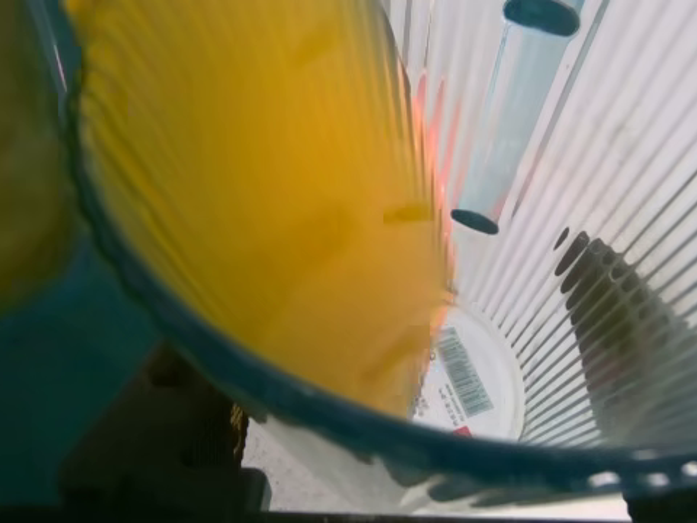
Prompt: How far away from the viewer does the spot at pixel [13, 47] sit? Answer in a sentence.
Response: Seen from the camera, the spot at pixel [13, 47] lies at a depth of 15.1 cm.

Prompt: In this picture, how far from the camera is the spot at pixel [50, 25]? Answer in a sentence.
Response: In this image, the depth of the spot at pixel [50, 25] is roughly 15.6 cm.

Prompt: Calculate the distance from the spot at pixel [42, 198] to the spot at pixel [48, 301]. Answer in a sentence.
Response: The real-world distance between the spot at pixel [42, 198] and the spot at pixel [48, 301] is approximately 3.6 cm.

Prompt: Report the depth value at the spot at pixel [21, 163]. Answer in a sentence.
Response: The camera sees the spot at pixel [21, 163] at a depth of 15.9 cm.

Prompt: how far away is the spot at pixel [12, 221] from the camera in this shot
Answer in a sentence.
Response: The range from the camera to the spot at pixel [12, 221] is 15.9 cm.

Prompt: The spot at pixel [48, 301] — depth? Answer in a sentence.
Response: The camera is separated from the spot at pixel [48, 301] by 17.3 cm.

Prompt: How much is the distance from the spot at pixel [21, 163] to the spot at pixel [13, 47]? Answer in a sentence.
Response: As the crow flies, the spot at pixel [21, 163] to the spot at pixel [13, 47] is 3.5 cm.

